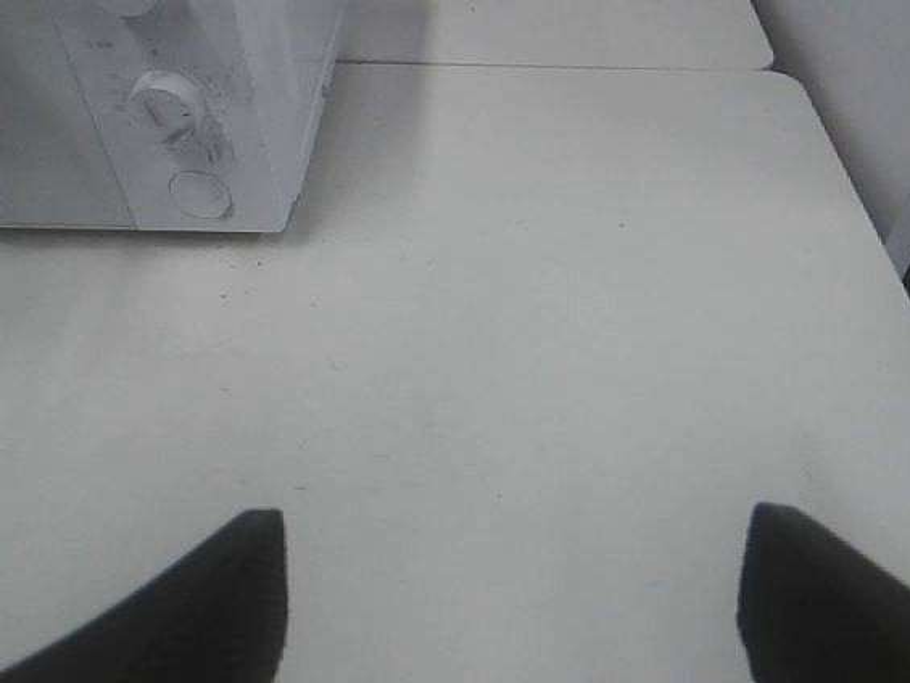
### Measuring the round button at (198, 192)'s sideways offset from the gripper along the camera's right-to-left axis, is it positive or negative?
positive

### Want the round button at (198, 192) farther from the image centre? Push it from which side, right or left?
right

